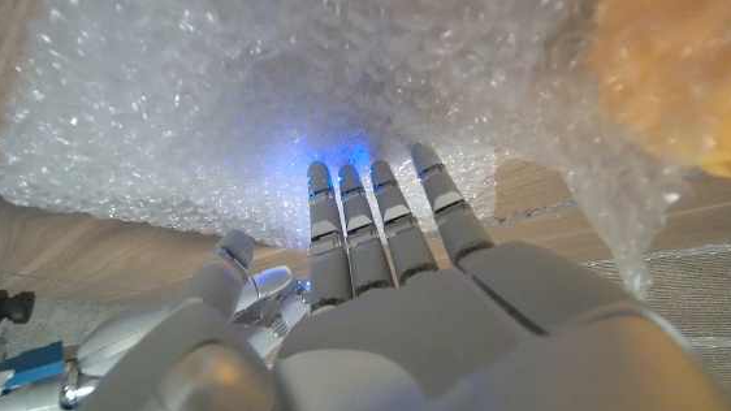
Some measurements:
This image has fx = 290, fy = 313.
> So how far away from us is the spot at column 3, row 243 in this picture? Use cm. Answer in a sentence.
The spot at column 3, row 243 is at a depth of 29.0 cm.
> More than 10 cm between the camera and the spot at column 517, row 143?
yes
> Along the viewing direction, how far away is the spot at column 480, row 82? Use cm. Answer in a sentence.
The spot at column 480, row 82 has a depth from the camera of 14.2 cm.
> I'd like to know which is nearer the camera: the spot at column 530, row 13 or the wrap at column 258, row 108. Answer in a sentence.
Of the spot at column 530, row 13 and the wrap at column 258, row 108, the shallower in depth is the spot at column 530, row 13.
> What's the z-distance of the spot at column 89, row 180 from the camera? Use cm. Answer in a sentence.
From the lens, the spot at column 89, row 180 is about 16.6 cm away.
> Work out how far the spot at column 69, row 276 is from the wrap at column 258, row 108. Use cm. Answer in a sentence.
The distance separating the spot at column 69, row 276 and the wrap at column 258, row 108 is roughly 53.5 cm.
